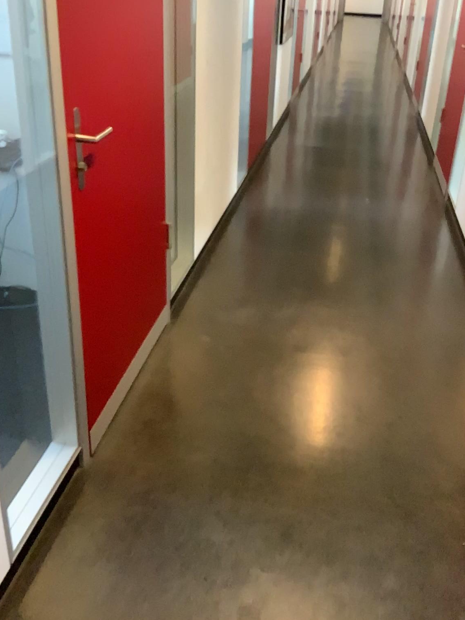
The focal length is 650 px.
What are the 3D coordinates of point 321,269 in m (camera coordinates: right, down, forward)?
(0.51, -0.23, 3.70)

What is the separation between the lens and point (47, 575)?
5.99 ft

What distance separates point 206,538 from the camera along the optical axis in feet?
6.39

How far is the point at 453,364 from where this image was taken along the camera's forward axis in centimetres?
283

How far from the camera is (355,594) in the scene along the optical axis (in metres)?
1.80

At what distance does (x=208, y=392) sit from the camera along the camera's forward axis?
8.55 ft

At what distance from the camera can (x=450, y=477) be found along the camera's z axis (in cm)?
221

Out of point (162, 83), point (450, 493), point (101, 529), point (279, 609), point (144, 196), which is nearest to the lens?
point (279, 609)

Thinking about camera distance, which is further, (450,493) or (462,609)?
(450,493)

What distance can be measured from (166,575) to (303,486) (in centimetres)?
54

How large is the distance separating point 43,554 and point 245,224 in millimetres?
2789

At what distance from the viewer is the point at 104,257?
2.19 metres

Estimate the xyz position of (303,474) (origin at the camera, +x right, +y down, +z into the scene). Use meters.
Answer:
(0.24, 0.55, 2.20)

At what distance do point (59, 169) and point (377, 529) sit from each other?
140cm

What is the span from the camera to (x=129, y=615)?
1.72 m

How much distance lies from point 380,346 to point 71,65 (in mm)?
1840

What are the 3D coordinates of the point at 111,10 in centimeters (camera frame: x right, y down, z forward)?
(-36, -88, 188)

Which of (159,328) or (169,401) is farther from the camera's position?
(159,328)

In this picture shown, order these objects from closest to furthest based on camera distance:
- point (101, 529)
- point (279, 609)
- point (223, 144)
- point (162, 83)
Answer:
point (279, 609) → point (101, 529) → point (162, 83) → point (223, 144)

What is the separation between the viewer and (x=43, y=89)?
165 centimetres

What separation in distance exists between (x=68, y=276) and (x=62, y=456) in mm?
578

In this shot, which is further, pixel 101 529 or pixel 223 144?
pixel 223 144

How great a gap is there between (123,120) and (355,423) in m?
1.37
